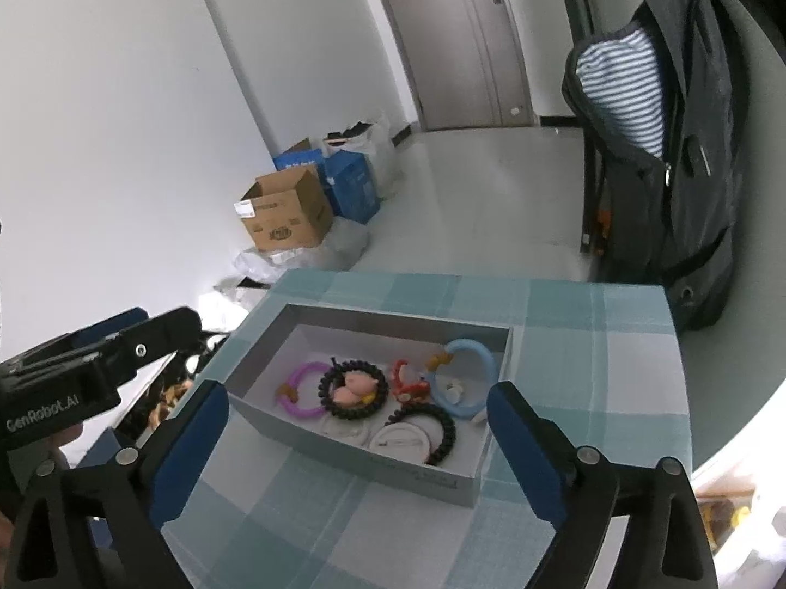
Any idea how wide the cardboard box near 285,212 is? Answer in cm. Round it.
29 centimeters
